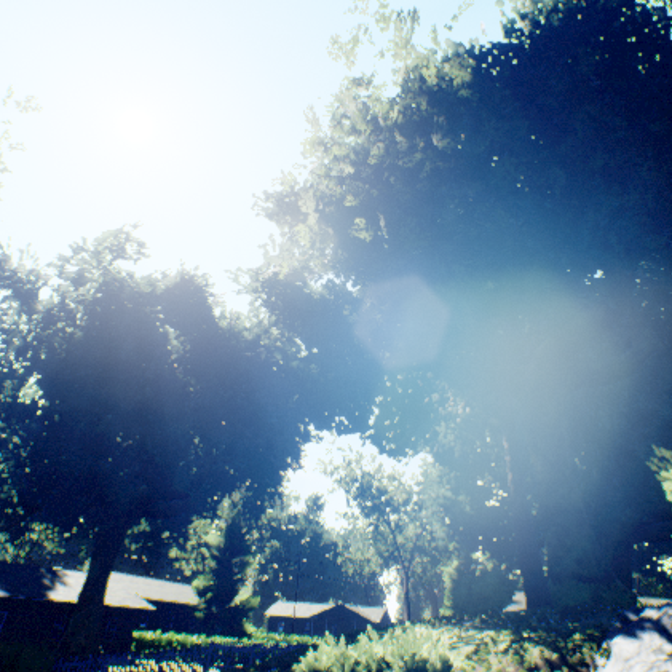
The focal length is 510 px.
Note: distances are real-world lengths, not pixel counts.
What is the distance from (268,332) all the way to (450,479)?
1813 cm

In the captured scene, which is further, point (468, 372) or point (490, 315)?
point (468, 372)

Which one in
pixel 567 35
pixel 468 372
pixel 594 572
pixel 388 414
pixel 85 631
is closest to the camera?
pixel 567 35

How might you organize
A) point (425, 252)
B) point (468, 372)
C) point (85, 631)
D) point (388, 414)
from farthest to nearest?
1. point (85, 631)
2. point (388, 414)
3. point (468, 372)
4. point (425, 252)

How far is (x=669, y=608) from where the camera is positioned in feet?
29.2

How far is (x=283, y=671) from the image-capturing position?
11440 millimetres

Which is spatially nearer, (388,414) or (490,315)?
(490,315)

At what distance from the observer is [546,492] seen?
24.0 meters

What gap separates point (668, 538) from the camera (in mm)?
36740

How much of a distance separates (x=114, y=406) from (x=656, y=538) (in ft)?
124

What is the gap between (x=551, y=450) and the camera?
24768mm

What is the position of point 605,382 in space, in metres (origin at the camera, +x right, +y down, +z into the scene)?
(13.71, 2.21, 26.11)

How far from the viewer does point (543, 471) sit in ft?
80.3

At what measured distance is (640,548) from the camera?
140 feet

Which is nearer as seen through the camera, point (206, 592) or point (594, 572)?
point (594, 572)

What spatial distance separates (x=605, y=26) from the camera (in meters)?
17.1

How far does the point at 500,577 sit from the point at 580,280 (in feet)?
40.3

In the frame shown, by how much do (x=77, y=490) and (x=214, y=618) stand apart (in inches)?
1457

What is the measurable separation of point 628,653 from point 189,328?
96.9 feet

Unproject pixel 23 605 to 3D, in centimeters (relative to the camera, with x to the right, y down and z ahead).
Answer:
(-2169, 1841, 3828)

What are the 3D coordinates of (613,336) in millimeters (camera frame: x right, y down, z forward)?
(16489, -142, 30176)

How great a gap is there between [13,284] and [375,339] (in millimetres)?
28423

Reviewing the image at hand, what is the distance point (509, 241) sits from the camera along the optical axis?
23.1 meters
